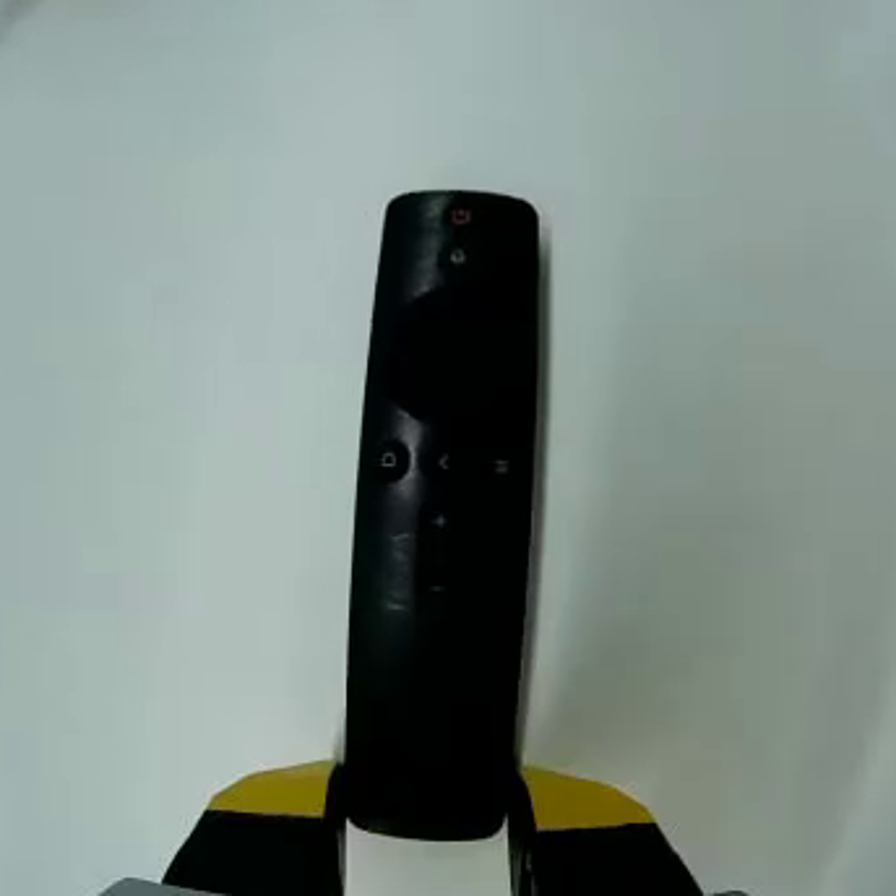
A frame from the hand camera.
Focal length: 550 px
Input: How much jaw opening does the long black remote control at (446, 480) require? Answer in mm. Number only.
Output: 35
